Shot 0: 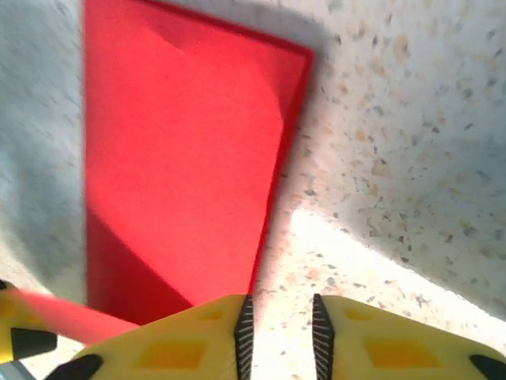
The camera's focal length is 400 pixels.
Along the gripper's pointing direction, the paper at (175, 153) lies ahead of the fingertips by 58mm.
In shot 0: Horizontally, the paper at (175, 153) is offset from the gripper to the left.
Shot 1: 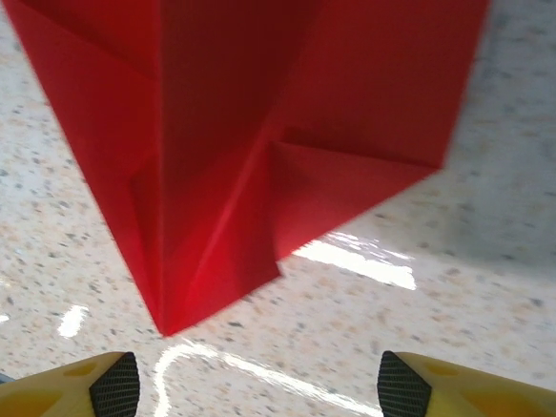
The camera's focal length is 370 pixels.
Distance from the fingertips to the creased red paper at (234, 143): 65mm.
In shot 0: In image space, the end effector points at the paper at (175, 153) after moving up.
